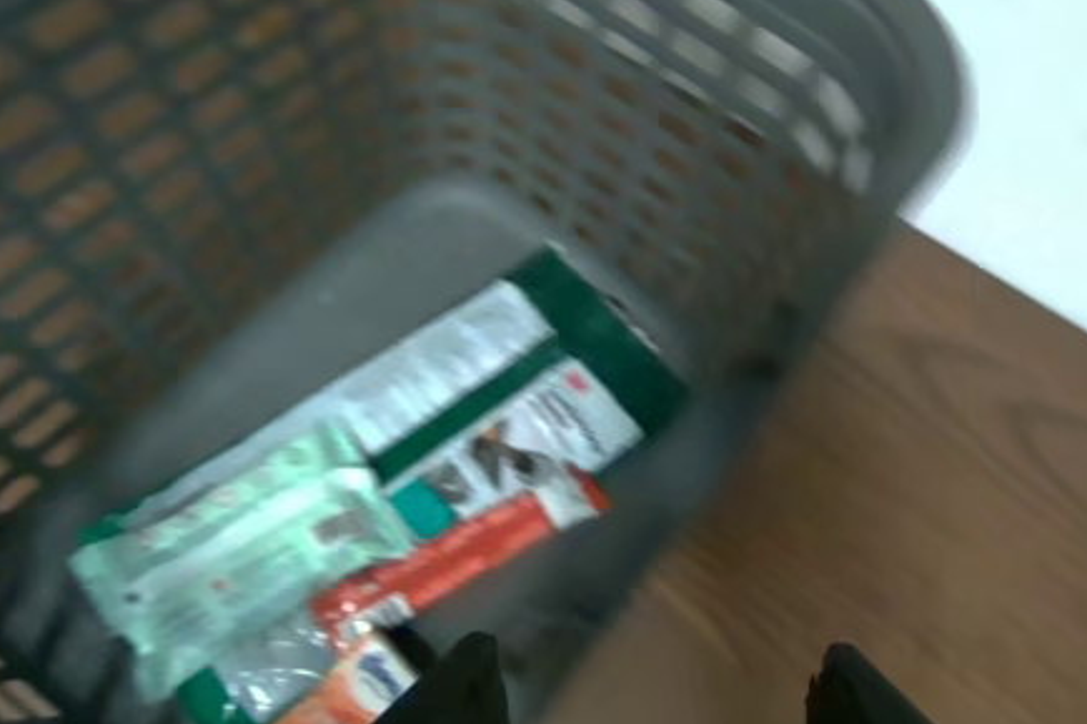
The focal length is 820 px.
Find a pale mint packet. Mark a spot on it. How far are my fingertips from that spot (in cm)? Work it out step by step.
Where the fingertips would meet: at (657, 687), depth ≈ 9.5 cm
Pale mint packet: at (199, 577), depth ≈ 37.7 cm
Forward = object depth - fingertip depth = 37.7 - 9.5 = 28.2 cm
Right of the fingertips ≈ -21.7 cm
Down from the fingertips ≈ 5.0 cm
Total distance = sqrt(forward^2 + right^2 + down^2) = sqrt(28.2^2 + (-21.7)^2 + 5.0^2) = 35.9 cm
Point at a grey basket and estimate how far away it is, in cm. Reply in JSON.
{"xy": [216, 151], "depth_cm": 37.5}
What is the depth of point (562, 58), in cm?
41.2
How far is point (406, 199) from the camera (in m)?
0.511
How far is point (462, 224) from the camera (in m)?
0.520
